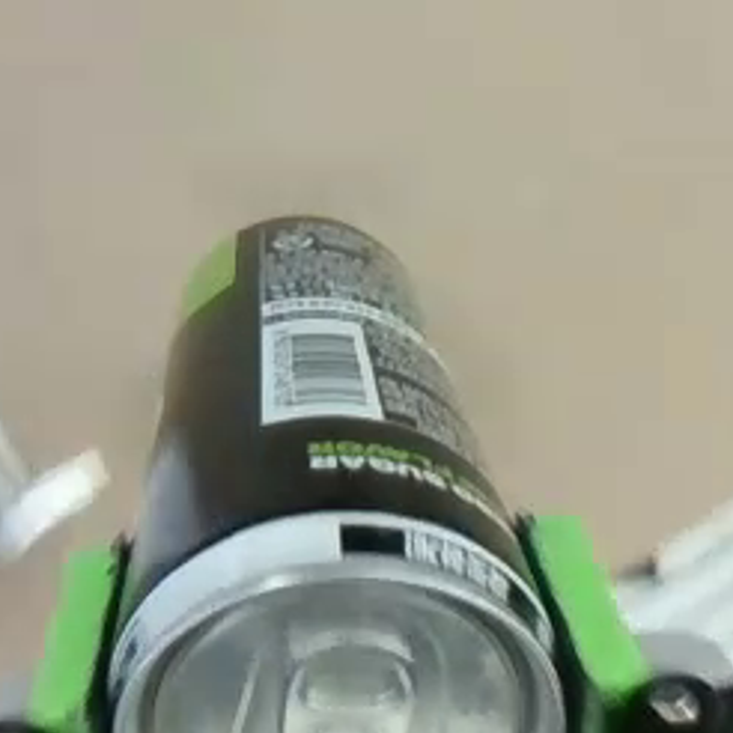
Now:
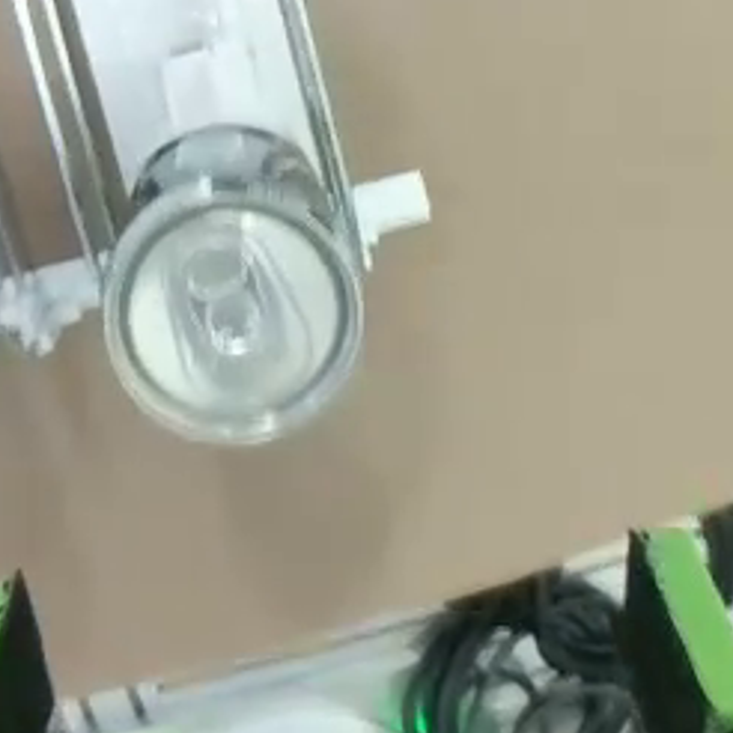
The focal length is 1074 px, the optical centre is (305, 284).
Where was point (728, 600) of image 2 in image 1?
out of view
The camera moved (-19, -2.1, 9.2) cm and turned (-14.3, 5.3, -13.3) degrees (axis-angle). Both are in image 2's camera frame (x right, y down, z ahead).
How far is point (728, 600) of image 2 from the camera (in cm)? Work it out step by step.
Same point in image 1: out of view, so can't triangulate
Depth by eye ≈ 59.1 cm
